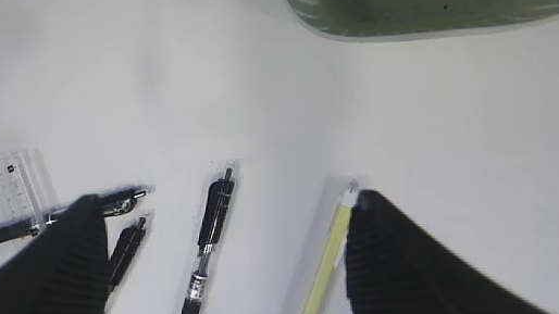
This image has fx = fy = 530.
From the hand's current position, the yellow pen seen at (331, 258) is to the right.
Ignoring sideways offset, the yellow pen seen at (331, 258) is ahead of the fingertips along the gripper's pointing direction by 16.2 cm.
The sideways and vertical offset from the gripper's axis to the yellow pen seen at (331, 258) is 7.0 cm right and 15.9 cm down.
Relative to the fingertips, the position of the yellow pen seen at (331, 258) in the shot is lower.
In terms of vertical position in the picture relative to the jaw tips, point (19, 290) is further down.
